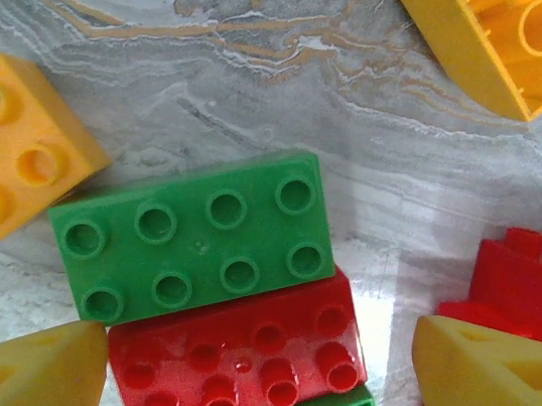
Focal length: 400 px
Input: Suppose I rotate this shot 90° clockwise to make it portrait. Will the red lego at (211, 367) sit higher or lower in the frame than the orange-yellow brick at (9, 148)?
Output: lower
Input: In Hebrew reading order, which of the orange-yellow brick at (9, 148) or the red lego at (211, 367) would be read first?
Output: the red lego
Input: Scanning the photo from top to bottom, which of the orange-yellow brick at (9, 148) or the green lego at (152, 247) would you reach first?
Output: the orange-yellow brick
